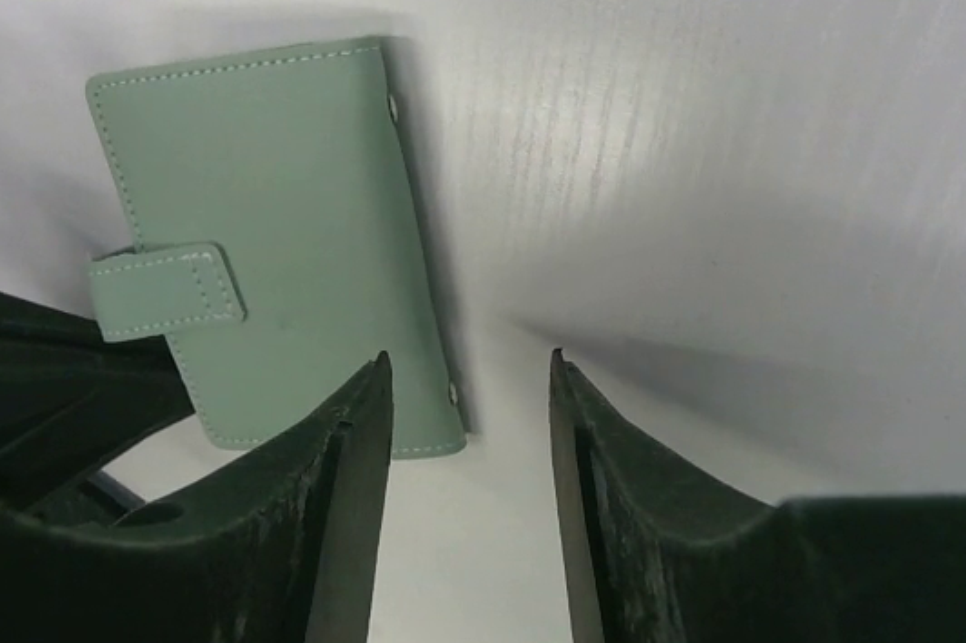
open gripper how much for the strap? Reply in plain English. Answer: To fit around the strap, the fingers should spread 2.2 cm.
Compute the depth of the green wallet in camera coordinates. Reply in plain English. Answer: The range from the camera to the green wallet is 17.2 cm.
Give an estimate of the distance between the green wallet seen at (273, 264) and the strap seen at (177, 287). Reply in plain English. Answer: The actual distance between the green wallet seen at (273, 264) and the strap seen at (177, 287) is close to 2.7 cm.
